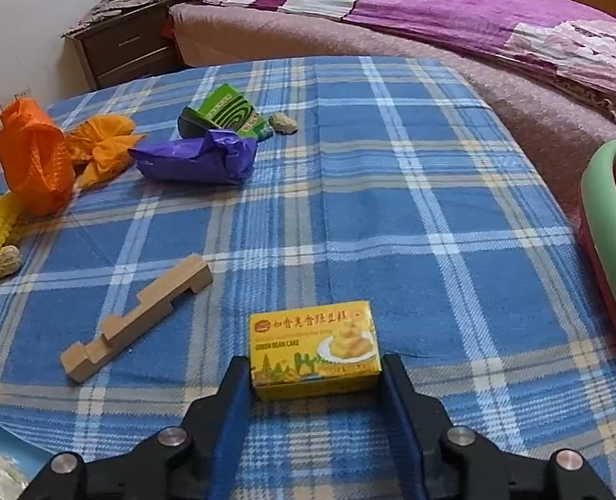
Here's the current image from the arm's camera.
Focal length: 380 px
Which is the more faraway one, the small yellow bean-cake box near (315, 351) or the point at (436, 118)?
The point at (436, 118)
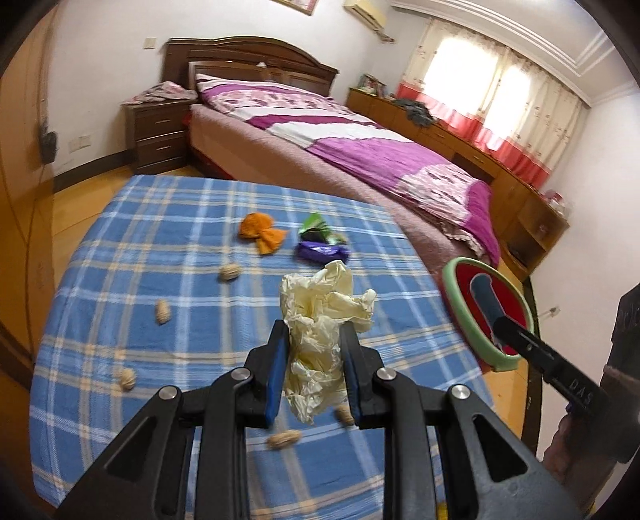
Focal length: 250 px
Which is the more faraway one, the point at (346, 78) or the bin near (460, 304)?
The point at (346, 78)
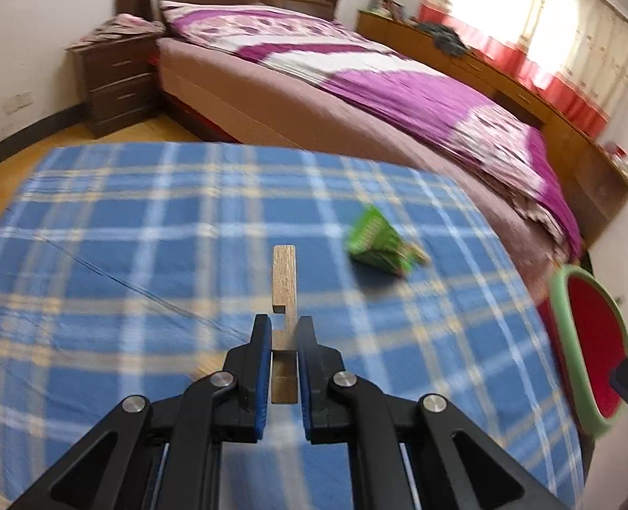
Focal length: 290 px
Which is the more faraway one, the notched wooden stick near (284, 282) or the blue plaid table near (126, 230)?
The blue plaid table
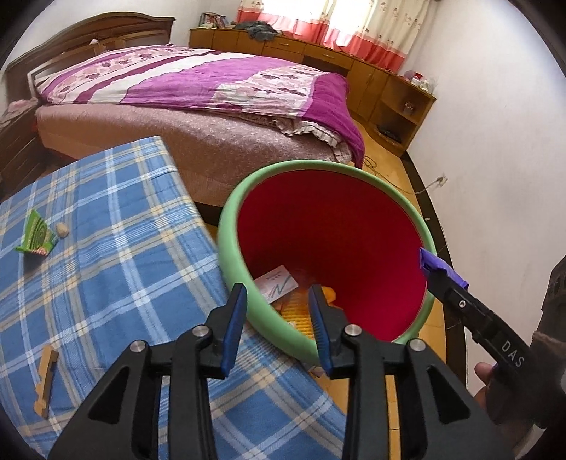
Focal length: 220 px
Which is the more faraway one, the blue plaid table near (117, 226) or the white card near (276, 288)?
The white card
